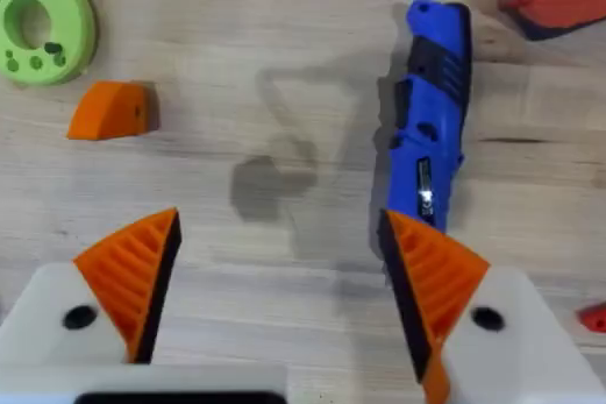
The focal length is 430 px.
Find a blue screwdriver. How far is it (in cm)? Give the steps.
Location: (430, 105)
Edges: (395, 111), (465, 119)
Size in pixels = sqrt((465 - 395)^2 + (119 - 111)^2) = 70 px
Actual size ≈ 4.9 cm
Distance = focal length * actual size / size in pixels = 430 * 4.9 / 70 = 30.1 cm
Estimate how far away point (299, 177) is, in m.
0.356
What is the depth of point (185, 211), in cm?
36.8
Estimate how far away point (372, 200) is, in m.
0.358
